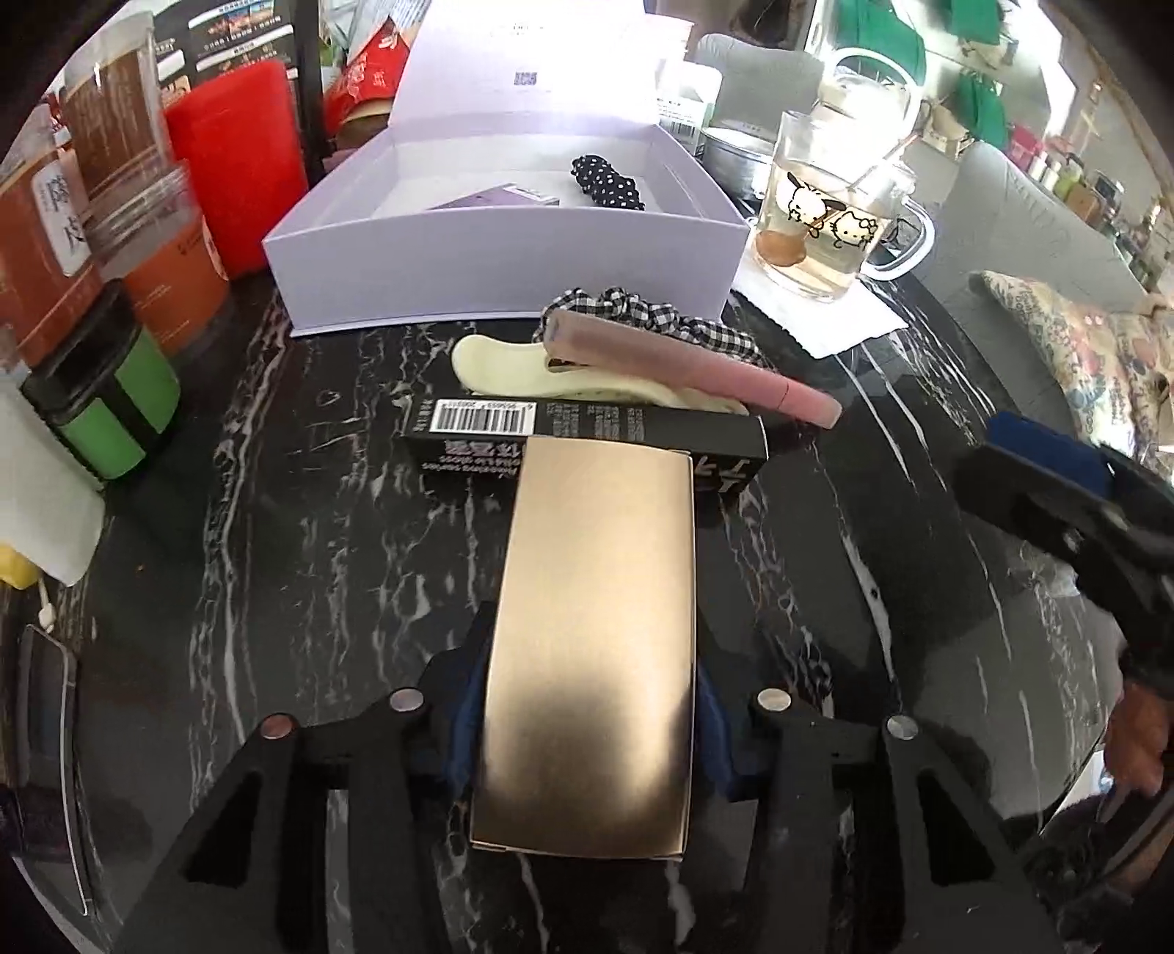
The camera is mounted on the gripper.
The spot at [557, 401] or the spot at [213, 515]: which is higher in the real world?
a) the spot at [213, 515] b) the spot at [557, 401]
b
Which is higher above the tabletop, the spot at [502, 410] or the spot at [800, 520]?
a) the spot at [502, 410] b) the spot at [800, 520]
a
